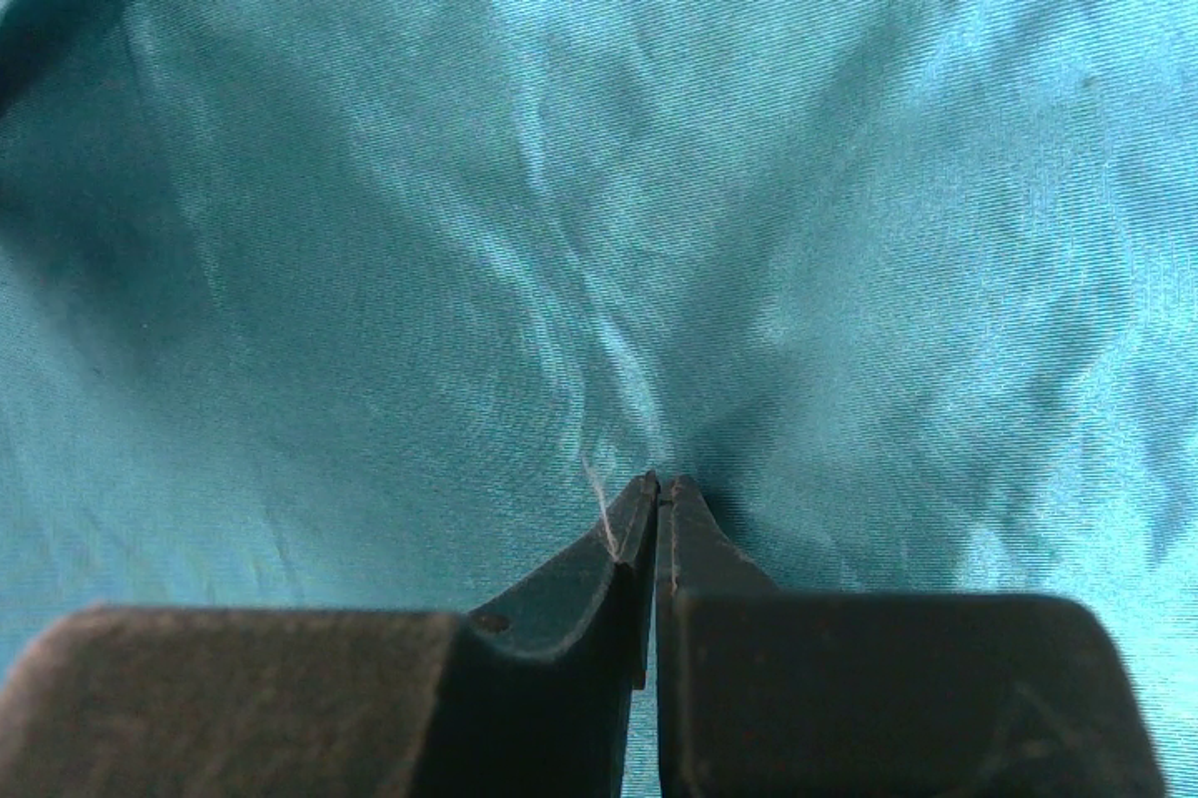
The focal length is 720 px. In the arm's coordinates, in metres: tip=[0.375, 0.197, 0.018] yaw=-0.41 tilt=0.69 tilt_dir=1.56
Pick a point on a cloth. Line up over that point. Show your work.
Cloth: pixel (924, 266)
Where the gripper would land: (662, 484)
Gap right in the image ≈ 0.050 m
Gap up in the image ≈ 0.047 m
Image right, in the arm's axes = (cos(yaw), sin(yaw)) = (cos(-0.41), sin(-0.41)) = (0.917, -0.399)
Image up, in the arm's axes = (-sin(yaw), cos(yaw)) = (0.399, 0.917)
Move = gap right × image right + gap up × image up = 0.050 × (0.917, -0.399) + 0.047 × (0.399, 0.917) = (0.065, 0.023) m
Target = tip + move = (0.375, 0.197) + (0.065, 0.023) = (0.440, 0.220) m
Distance to move = √(0.065² + 0.023²) = 0.069 m
Already lined up (within 0.02 m)? 0.069 ≥ 0.02, so no
